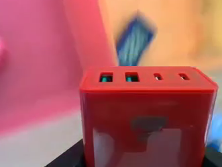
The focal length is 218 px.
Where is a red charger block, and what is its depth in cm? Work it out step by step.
Pixel: (148, 136)
Edges: (83, 140), (205, 140)
Apparent span = 205 - 83 = 122 px
Actual span ≈ 4.4 cm
Depth = focal length × actual span / apparent span = 218 × 4.4 / 122 = 7.9 cm
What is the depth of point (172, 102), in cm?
7.2
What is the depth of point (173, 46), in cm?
30.0
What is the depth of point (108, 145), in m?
0.079
